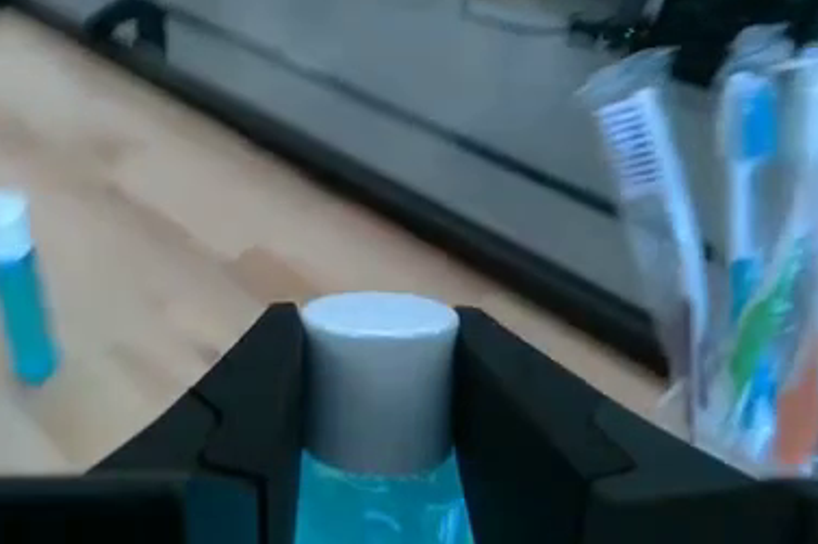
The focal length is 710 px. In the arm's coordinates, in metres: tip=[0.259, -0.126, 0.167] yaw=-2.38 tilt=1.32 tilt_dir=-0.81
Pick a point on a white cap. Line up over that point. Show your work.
White cap: at (378, 354)
Going straight down, the gripper lands at: (377, 333)
Offset right in the picture ≈ -0.002 m
Offset up in the picture ≈ -0.016 m
Picture right, in the arm's axes = (cos(yaw), sin(yaw)) = (cos(-2.38), sin(-2.38)) = (-0.724, -0.690)
Picture up, in the arm's axes = (-sin(yaw), cos(yaw)) = (0.690, -0.724)
Move = offset right * picture right + offset up * picture up = -0.002 * (-0.724, -0.690) + (-0.016) * (0.690, -0.724) = (-0.010, 0.013) m
Target = tip + move = (0.259, -0.126) + (-0.010, 0.013) = (0.249, -0.113) m
Distance to move = sqrt((-0.010)^2 + 0.013^2) = 0.016 m
Lined up before the move (within 0.02 m)? 0.016 < 0.02, so yes
